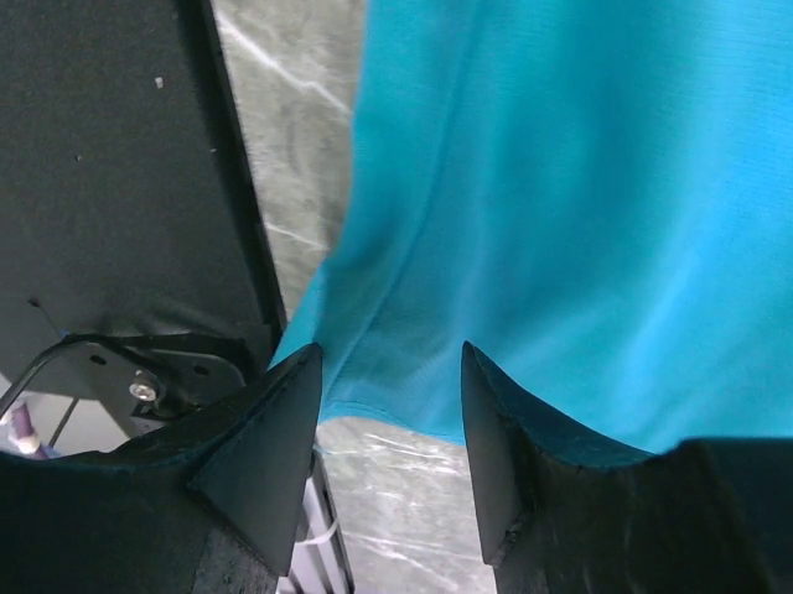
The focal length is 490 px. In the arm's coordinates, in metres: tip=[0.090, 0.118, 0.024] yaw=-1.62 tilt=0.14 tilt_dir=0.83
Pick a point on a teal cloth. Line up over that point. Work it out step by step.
Teal cloth: pixel (571, 207)
Spot straight below the gripper: (393, 325)
Error right in the image ~ 0.047 m
Error up in the image ~ 0.047 m
Image right, in the arm's axes = (cos(yaw), sin(yaw)) = (cos(-1.62), sin(-1.62)) = (-0.049, -0.999)
Image up, in the arm's axes = (-sin(yaw), cos(yaw)) = (0.999, -0.049)
Move = error right * image right + error up * image up = 0.047 * (-0.049, -0.999) + 0.047 * (0.999, -0.049) = (0.045, -0.049) m
Goal = tip + move = (0.090, 0.118) + (0.045, -0.049) = (0.135, 0.069) m
Distance to move = sqrt(0.045**2 + (-0.049)**2) = 0.067 m
Lined up before the move (within 0.02 m)? 0.067 >= 0.02, so no
